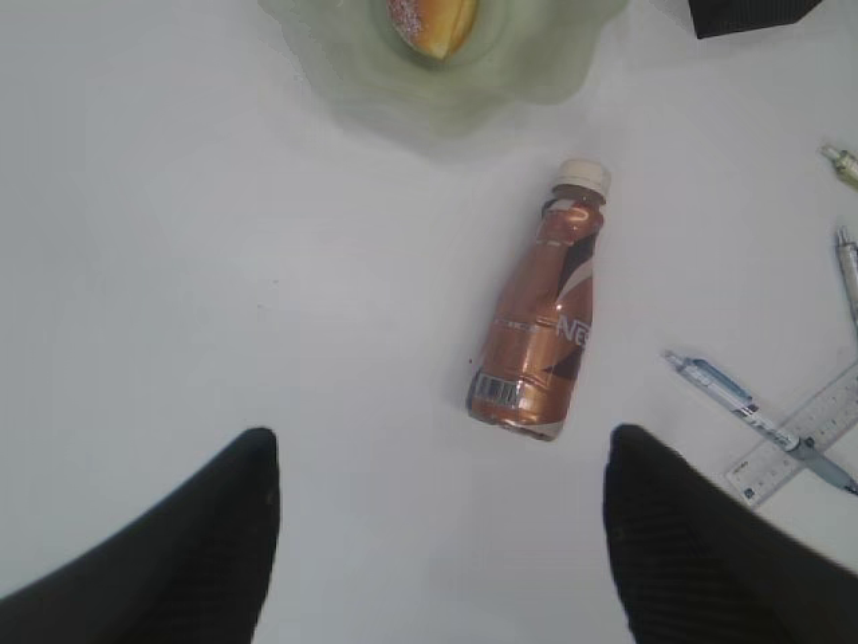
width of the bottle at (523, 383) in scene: 49 mm
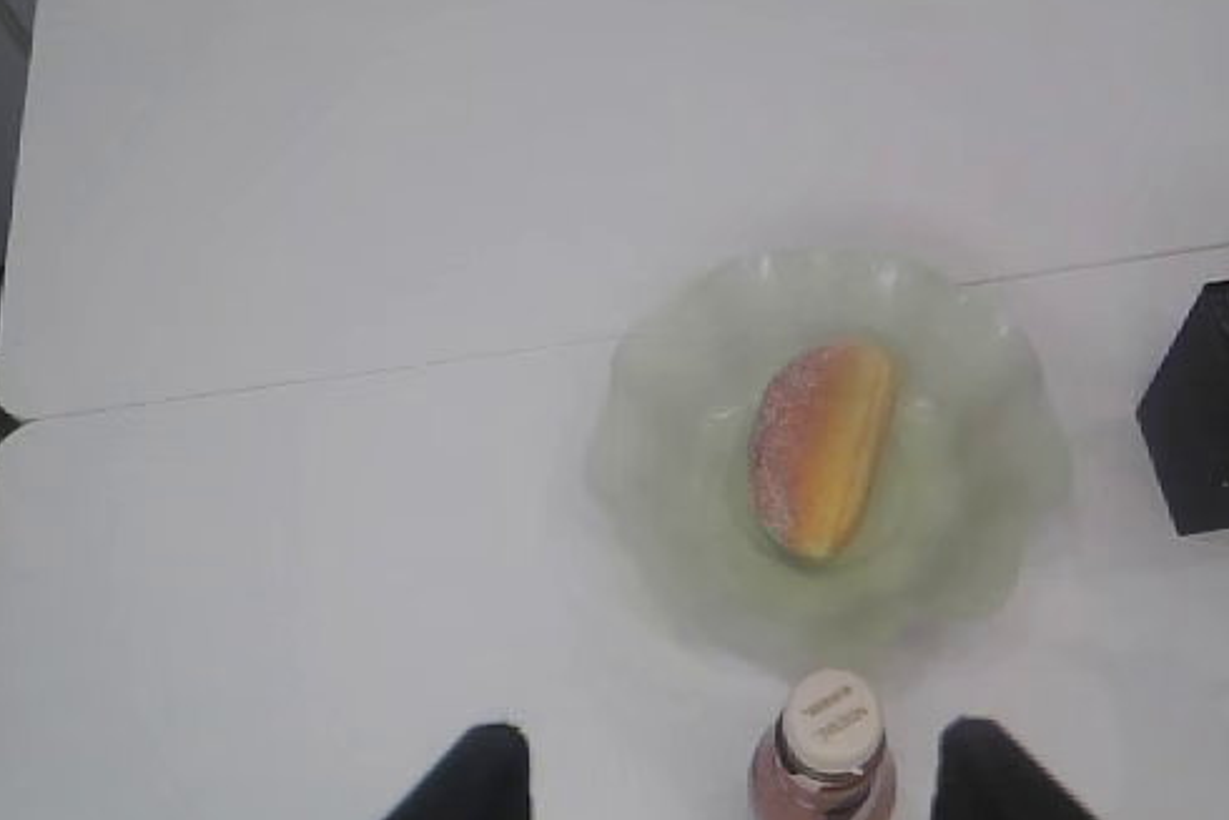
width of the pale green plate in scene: 213 mm
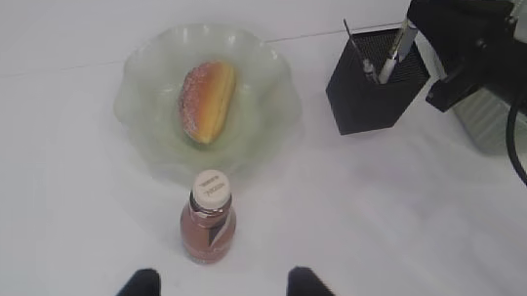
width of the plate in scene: 215 mm
